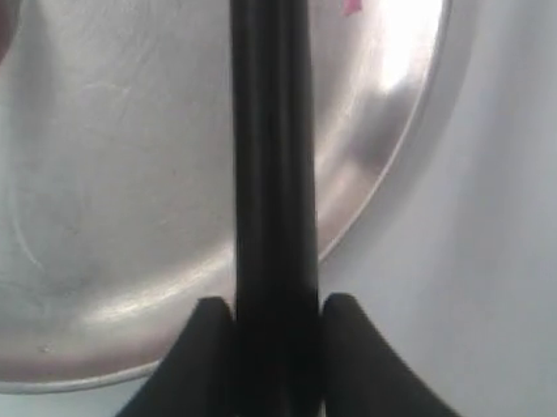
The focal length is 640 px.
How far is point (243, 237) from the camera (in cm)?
11.3
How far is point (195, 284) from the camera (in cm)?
21.7
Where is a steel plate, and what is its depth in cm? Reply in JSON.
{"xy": [39, 232], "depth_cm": 22.2}
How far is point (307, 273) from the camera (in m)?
0.113
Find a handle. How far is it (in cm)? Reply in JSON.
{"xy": [279, 310], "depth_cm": 10.9}
